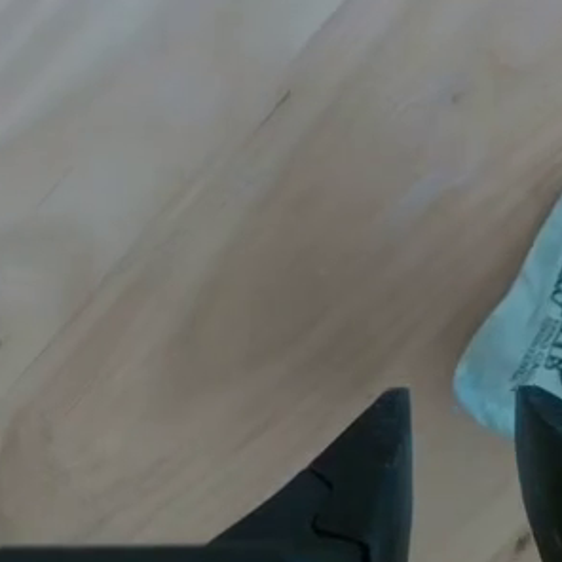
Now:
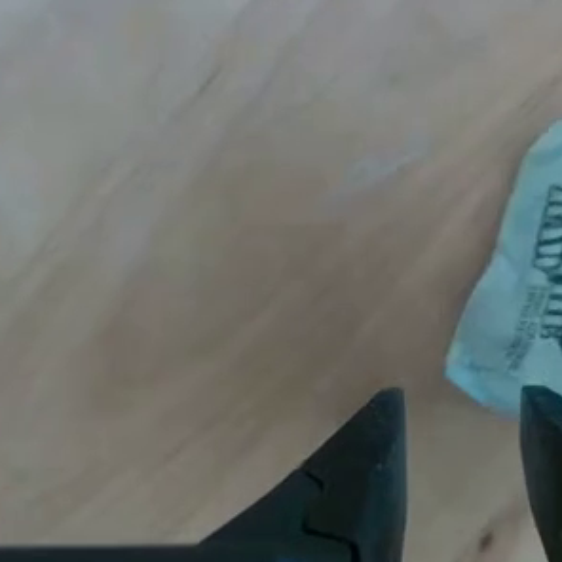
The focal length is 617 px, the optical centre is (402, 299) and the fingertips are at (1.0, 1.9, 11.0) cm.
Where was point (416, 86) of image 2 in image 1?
[469, 113]
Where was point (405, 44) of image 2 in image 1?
[462, 72]
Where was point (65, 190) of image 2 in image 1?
[148, 204]
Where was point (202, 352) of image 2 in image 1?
[263, 358]
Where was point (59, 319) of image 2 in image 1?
[139, 322]
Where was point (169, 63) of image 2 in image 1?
[247, 85]
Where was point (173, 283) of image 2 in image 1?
[240, 294]
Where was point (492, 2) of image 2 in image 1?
[547, 34]
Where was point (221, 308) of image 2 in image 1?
[281, 318]
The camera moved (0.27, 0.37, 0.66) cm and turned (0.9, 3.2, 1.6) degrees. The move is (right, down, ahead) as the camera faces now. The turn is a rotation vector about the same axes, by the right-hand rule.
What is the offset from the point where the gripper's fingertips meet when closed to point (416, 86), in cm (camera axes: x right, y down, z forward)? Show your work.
In image 1: (469, 113)
Lens distortion: small
Without the rotation = (469, 113) rotated by (-0.9, -3.2, -1.6) degrees = (429, 123)
Shift in y = 123 - 86 = 37 px
Pixels from centre = 123 - 299 = -176 px
Depth = (focal length * move down - pixels from centre * move ahead) / shift = (617 * 0.37 - (-176) * 0.66) / 37 = (228.29 - (-116.16)) / 37 = 344.45 / 37 = 9.3 cm
Right of the camera = (x - centre x) * depth / focal length = (416 - 402) * 9.3 / 617 = 0.2 cm
Down from the camera = (y - centre y) * depth / focal length = (86 - 299) * 9.3 / 617 = -3.2 cm
From the fingertips = (right, down, depth) - fingertips = (0.2, -3.2, 9.3) - (1.0, 1.9, 11.0) = (-0.8, -5.1, -1.7) cm
Between the fingers? no
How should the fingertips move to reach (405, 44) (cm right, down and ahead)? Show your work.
In image 1: (462, 72)
Lens distortion: small
Without the rotation = (462, 72) rotated by (-0.9, -3.2, -1.6) degrees = (421, 83)
Shift in y = 83 - 44 = 39 px
Pixels from centre = 83 - 299 = -216 px
Depth = (focal length * move down - pixels from centre * move ahead) / shift = (617 * 0.37 - (-216) * 0.66) / 39 = (228.29 - (-142.56)) / 39 = 370.85 / 39 = 9.5 cm
Right of the camera = (x - centre x) * depth / focal length = (405 - 402) * 9.5 / 617 = 0.0 cm
Down from the camera = (y - centre y) * depth / focal length = (44 - 299) * 9.5 / 617 = -3.9 cm
From the fingertips = (right, down, depth) - fingertips = (0.0, -3.9, 9.5) - (1.0, 1.9, 11.0) = (-1.0, -5.8, -1.5) cm
Between the fingers? no
